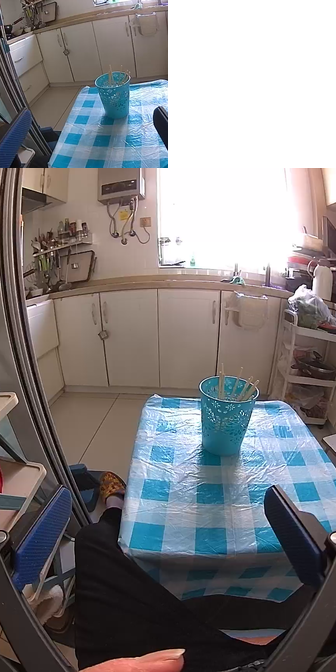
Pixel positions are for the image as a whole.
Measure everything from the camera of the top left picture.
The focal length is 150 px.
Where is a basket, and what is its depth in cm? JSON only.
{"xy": [113, 96], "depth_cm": 52.9}
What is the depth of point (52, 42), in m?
1.664
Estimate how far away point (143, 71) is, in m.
1.525
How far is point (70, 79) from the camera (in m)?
1.817
